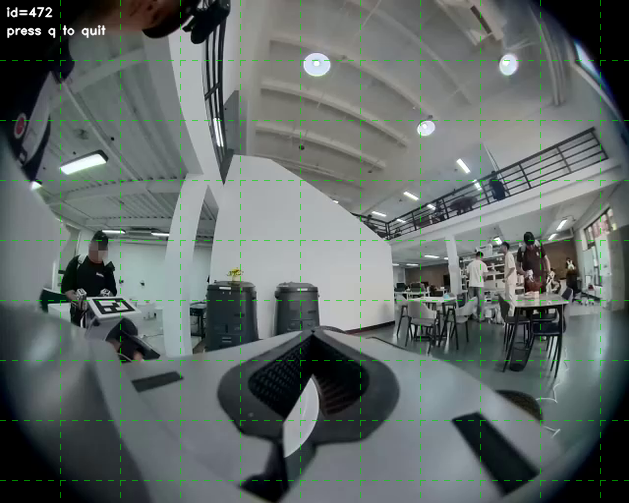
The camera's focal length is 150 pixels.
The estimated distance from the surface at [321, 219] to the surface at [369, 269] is 1.45 meters.
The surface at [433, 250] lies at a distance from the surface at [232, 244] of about 6.37 meters.
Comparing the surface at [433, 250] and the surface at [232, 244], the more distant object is the surface at [433, 250].
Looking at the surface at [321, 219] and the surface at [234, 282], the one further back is the surface at [321, 219].
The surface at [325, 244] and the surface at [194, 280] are 4.16 meters apart.
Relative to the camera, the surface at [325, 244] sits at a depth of 2.76 meters.
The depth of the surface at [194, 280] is 3.79 meters.
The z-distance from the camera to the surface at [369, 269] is 3.07 meters.
